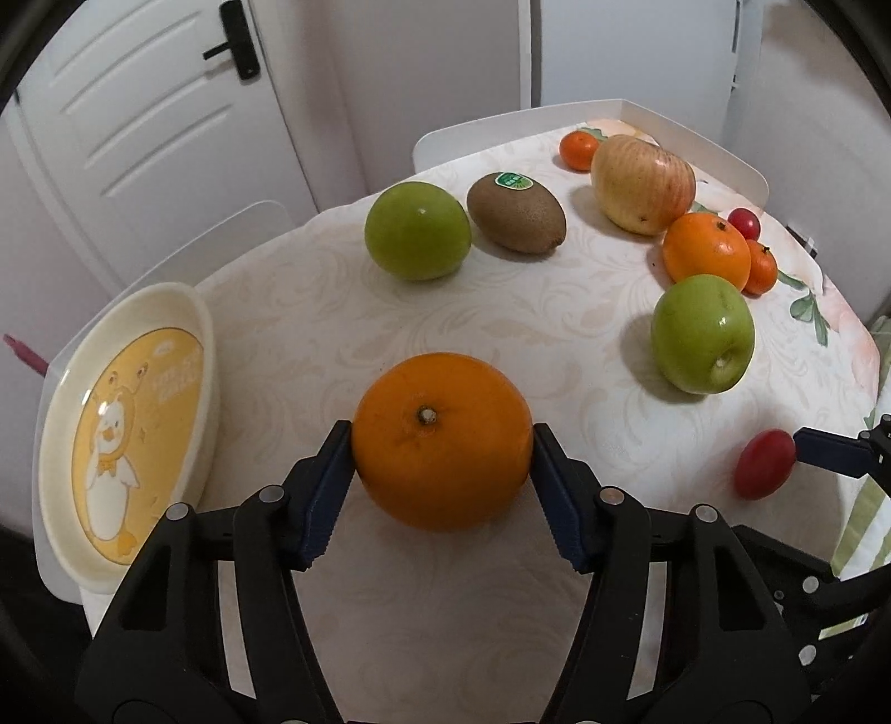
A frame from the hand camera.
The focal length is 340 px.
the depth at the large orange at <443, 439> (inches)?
3.4 in from the camera.
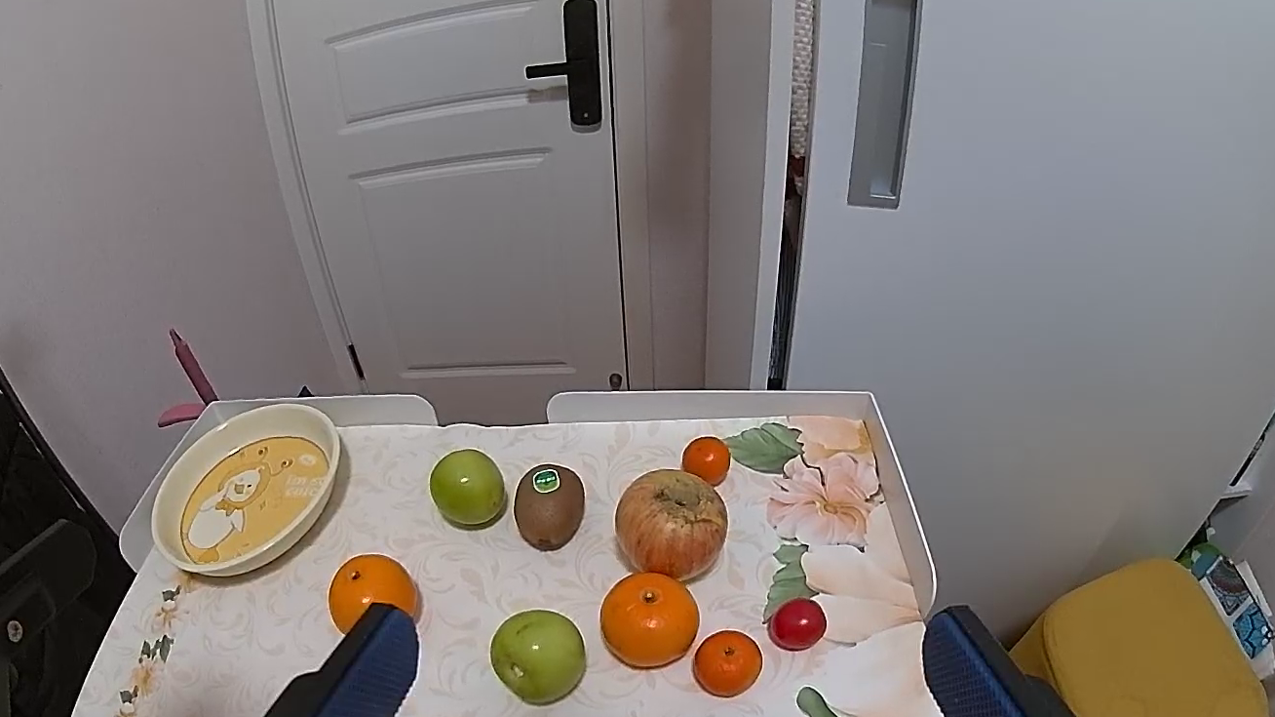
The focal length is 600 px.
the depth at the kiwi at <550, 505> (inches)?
15.7 in from the camera.
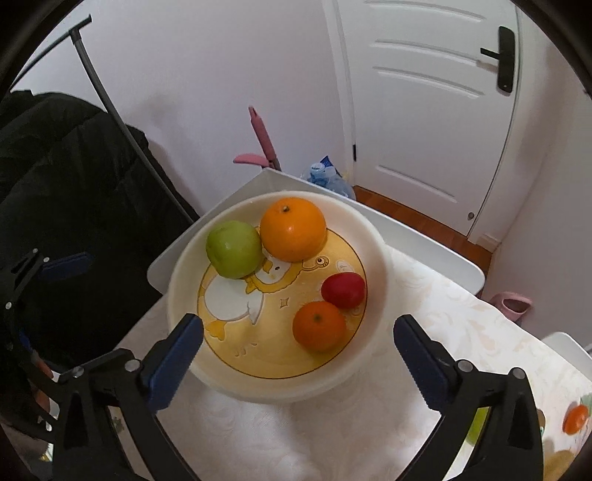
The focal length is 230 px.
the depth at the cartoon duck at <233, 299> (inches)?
8.1 in from the camera.
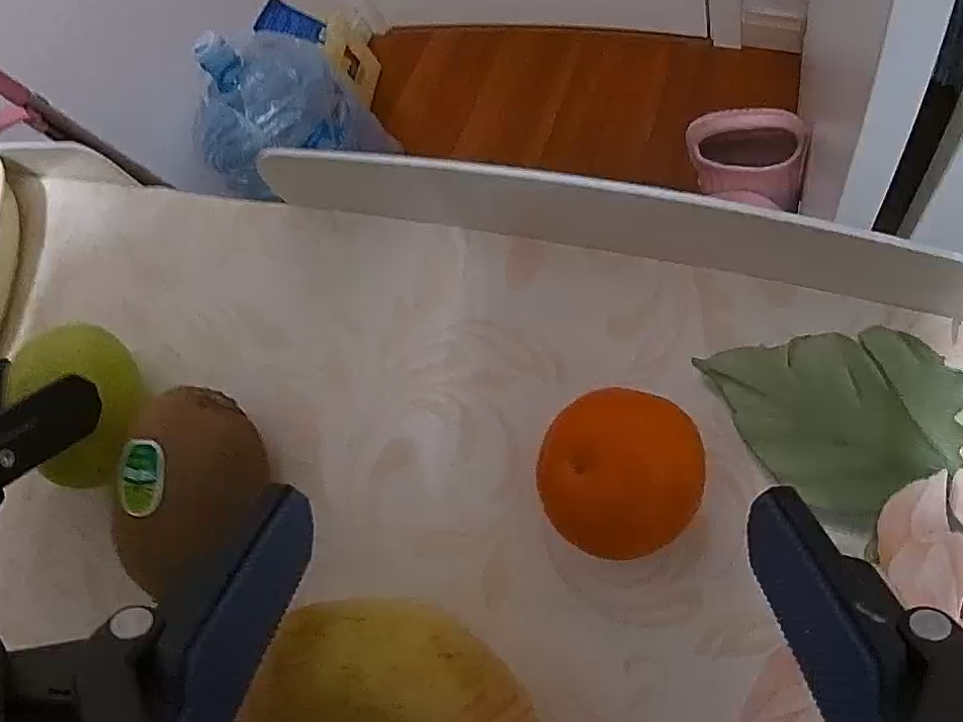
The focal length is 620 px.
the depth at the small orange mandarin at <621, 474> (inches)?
4.6 in from the camera.
